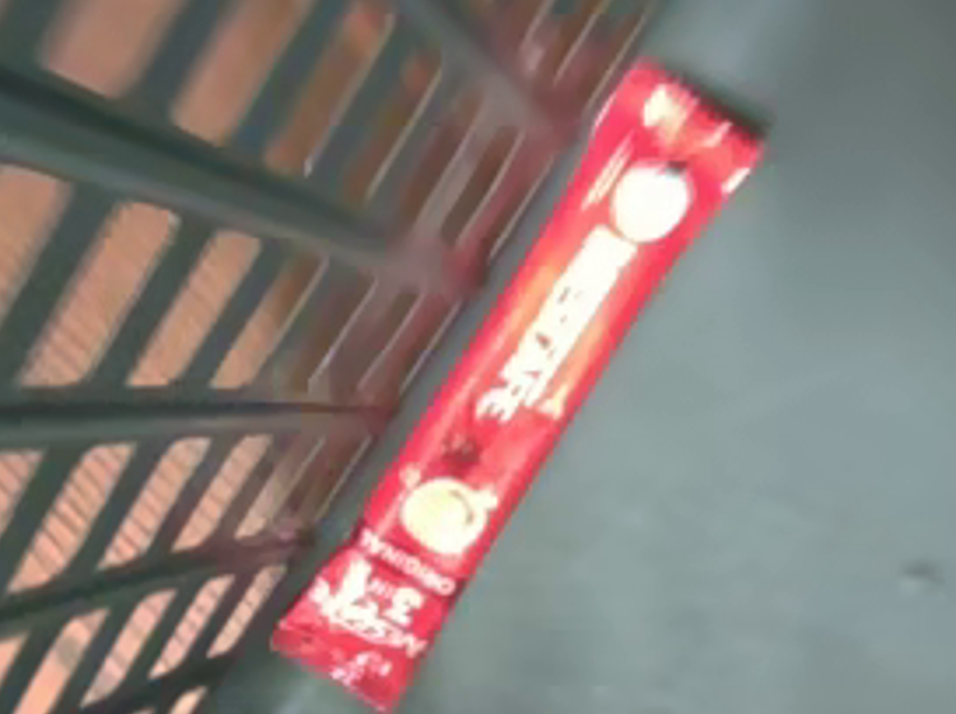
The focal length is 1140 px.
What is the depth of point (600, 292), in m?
0.258
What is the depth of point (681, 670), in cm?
26.4
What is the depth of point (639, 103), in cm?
25.1
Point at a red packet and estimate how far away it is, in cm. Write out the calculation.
Location: (670, 155)
Opposite edges: (323, 671), (700, 102)
Apparent size = √((700 - 323)² + (671 - 102)²) = 683 px
Actual size ≈ 16.0 cm
Distance = focal length · actual size / apparent size = 1140 · 16.0 / 683 = 26.7 cm
